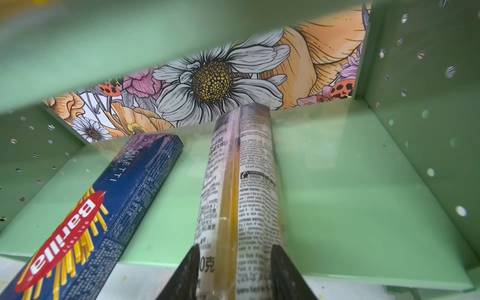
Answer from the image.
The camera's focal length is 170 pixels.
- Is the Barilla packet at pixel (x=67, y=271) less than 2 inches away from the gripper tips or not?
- No.
